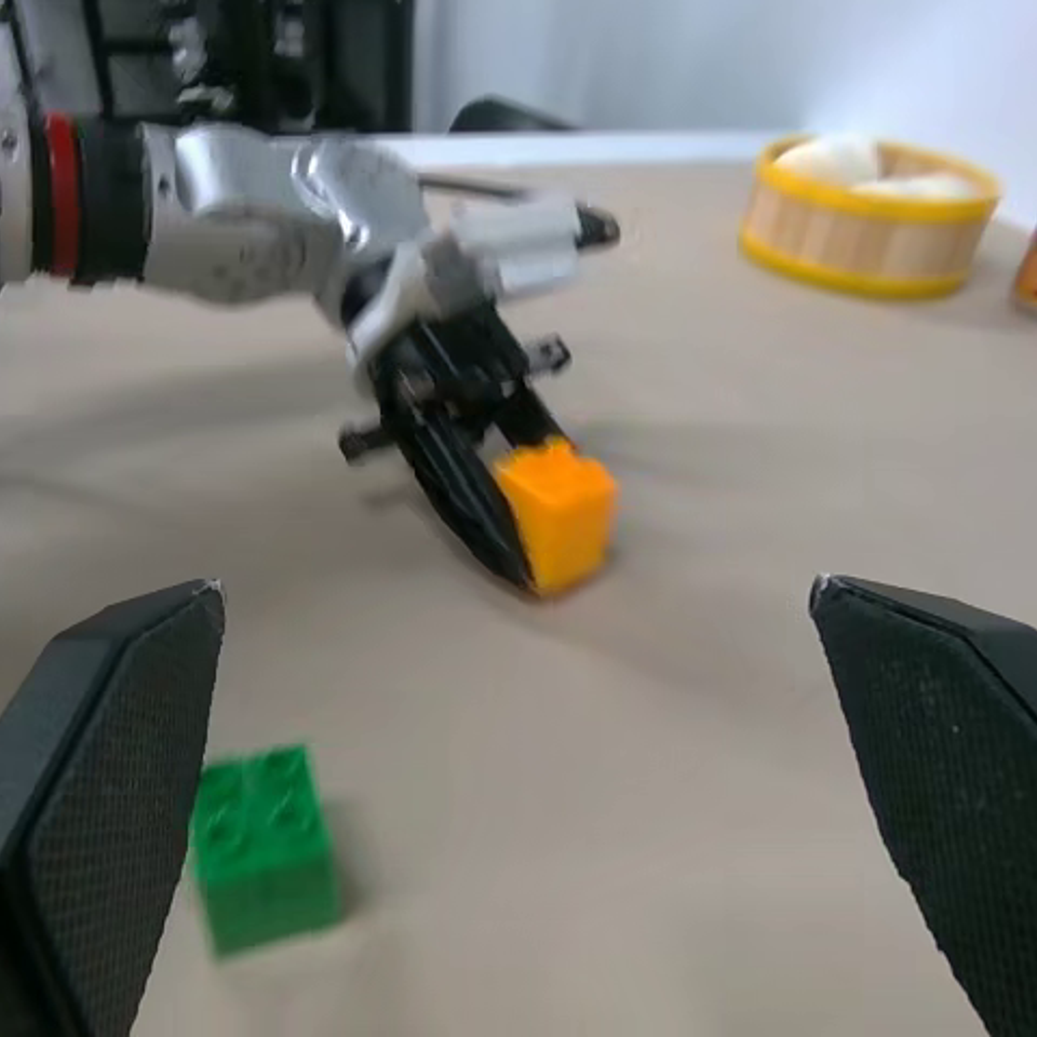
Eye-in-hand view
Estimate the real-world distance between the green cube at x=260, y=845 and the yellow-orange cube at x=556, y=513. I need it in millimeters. Roughly 144 mm
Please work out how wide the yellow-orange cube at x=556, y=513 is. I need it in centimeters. Roughly 3.5 cm
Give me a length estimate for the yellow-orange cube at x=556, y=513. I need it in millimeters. Roughly 51 mm
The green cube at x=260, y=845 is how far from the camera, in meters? Roughly 0.187 m
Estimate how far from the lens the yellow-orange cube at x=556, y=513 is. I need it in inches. Roughly 11.2 in
